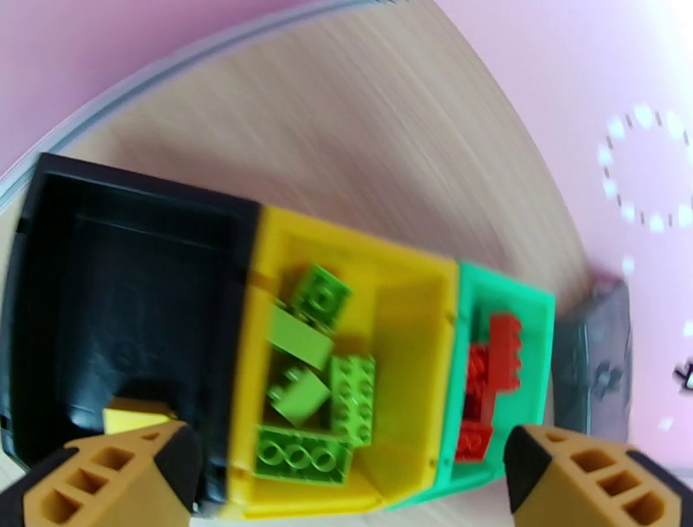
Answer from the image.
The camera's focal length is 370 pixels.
| fingertips → the yellow bin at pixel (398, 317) | 0.16 m |
